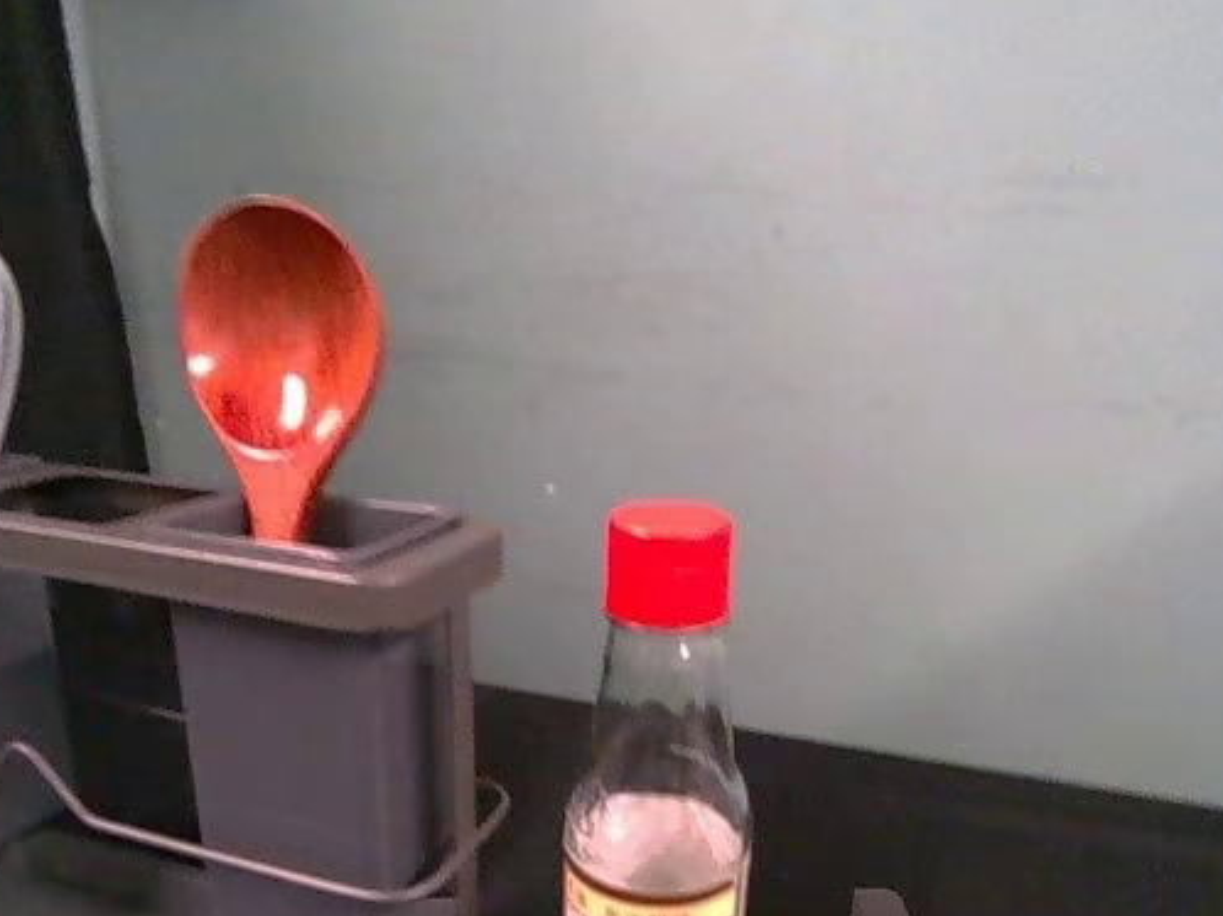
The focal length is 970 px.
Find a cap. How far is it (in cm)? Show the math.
Position in the image: (671, 548)
Edges: (607, 564), (730, 564)
Apparent size = 730 - 607 = 123 px
Physical size ≈ 2.7 cm
Depth = focal length * physical size / apparent size = 970 * 2.7 / 123 = 21.3 cm
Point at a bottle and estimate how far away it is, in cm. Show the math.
Position in the image: (659, 806)
Edges: (566, 812), (747, 812)
Apparent size = 747 - 566 = 181 px
Physical size ≈ 4.4 cm
Depth = focal length * physical size / apparent size = 970 * 4.4 / 181 = 23.6 cm
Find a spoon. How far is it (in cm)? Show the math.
Position in the image: (278, 298)
Edges: (187, 368), (376, 368)
Apparent size = 376 - 187 = 189 px
Physical size ≈ 5.2 cm
Depth = focal length * physical size / apparent size = 970 * 5.2 / 189 = 26.7 cm
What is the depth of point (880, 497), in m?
0.741
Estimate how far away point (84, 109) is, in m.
0.854
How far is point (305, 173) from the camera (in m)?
0.813
